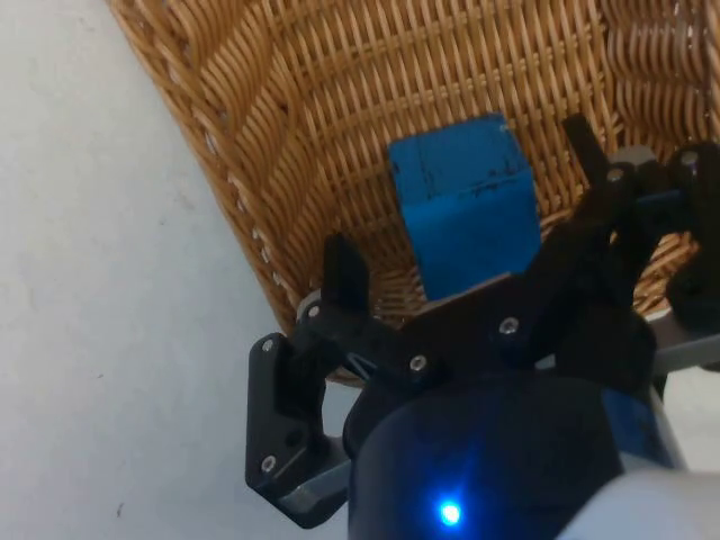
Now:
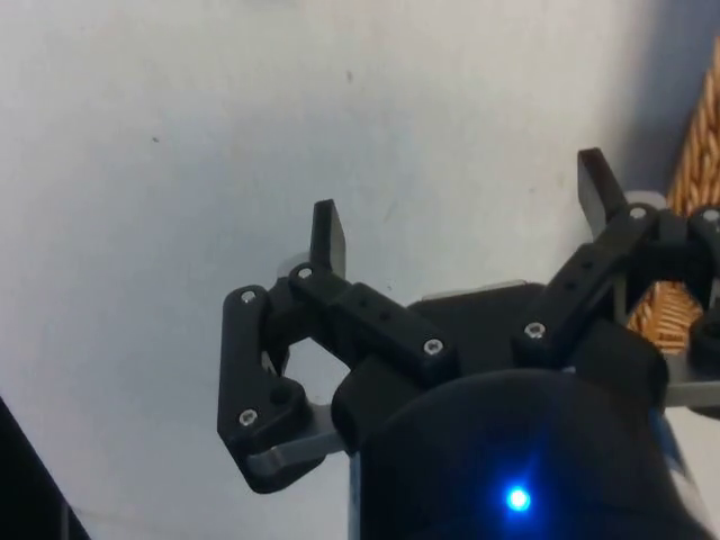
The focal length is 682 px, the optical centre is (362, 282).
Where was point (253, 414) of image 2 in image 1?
moved
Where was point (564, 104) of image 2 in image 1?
[116, 118]
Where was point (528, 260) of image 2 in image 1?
[224, 294]
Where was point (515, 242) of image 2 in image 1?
[194, 281]
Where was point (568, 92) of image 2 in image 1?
[110, 104]
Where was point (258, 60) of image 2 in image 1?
out of view
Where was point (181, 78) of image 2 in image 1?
out of view
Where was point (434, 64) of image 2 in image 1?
out of view
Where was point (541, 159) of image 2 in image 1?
[144, 185]
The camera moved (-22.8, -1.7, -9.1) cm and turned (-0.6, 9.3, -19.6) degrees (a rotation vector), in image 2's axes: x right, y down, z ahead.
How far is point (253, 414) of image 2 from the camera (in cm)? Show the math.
Same point in image 1: it moved, so can't triangulate
Depth by eye ≈ 14.4 cm
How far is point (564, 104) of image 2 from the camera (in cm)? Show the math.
Same point in image 1: (116, 118)
Lens distortion: small
Corrected for the turn = (116, 118) rotated by (0.6, -9.3, 19.6) degrees = (61, 1)
Disparity in x = 61 − 564 = -503 px
Pixels from centre = 61 − 362 = -301 px
Depth = (focal length × move right − pixels from centre × move ahead) ÷ disparity = (682 × (-22.8) − (-301) × (-9.1)) ÷ (-503) = (-15549.6 − 2739.1) ÷ (-503) = -18288.7 ÷ (-503) = 36.4 cm
